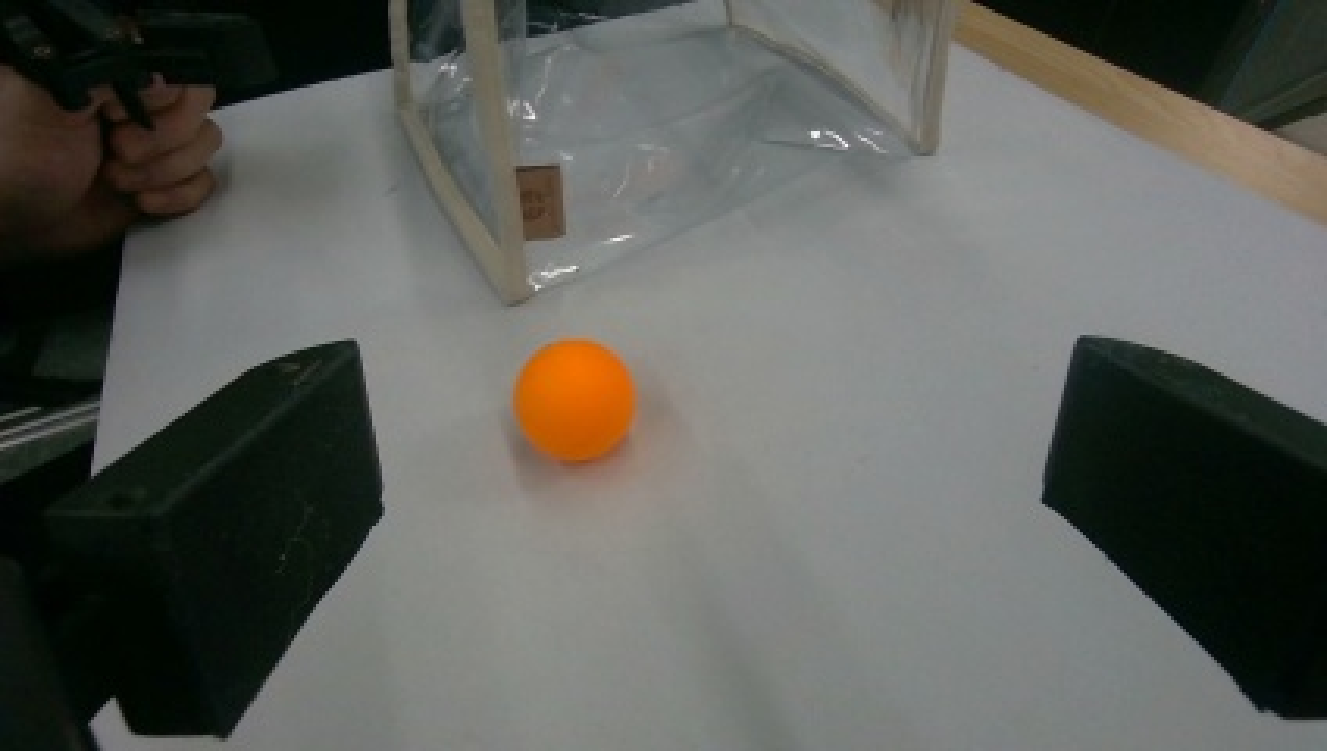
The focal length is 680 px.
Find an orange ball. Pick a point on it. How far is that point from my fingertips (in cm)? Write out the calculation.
Where the fingertips would meet: at (716, 414), depth ≈ 11.2 cm
Orange ball: at (574, 398), depth ≈ 21.3 cm
Ahead = object depth - fingertip depth = 21.3 - 11.2 = 10.1 cm
Right of the fingertips ≈ -3.6 cm
Down from the fingertips ≈ 0.1 cm
Distance = sqrt(ahead^2 + right^2 + down^2) = sqrt(10.1^2 + (-3.6)^2 + 0.1^2) = 10.7 cm
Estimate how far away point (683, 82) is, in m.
0.421
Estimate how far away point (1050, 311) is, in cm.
27.1
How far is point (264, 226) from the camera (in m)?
0.343
